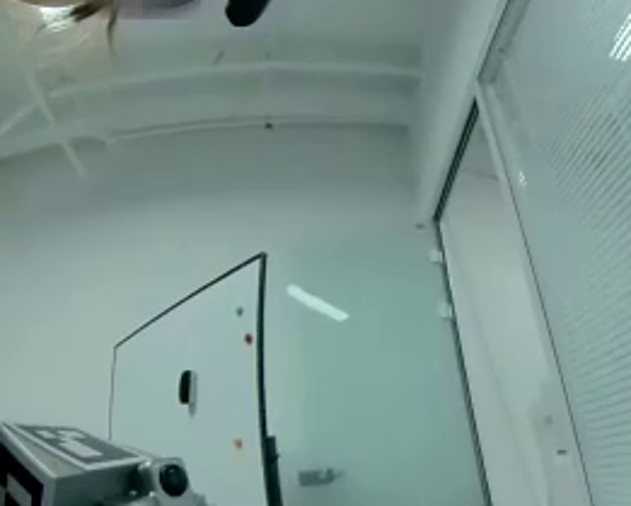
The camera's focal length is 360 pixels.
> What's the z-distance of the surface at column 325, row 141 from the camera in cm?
235
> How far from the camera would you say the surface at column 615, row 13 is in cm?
51
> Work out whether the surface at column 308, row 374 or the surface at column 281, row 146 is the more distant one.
surface at column 281, row 146
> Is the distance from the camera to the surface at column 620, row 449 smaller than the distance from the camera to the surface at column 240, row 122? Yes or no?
Yes.
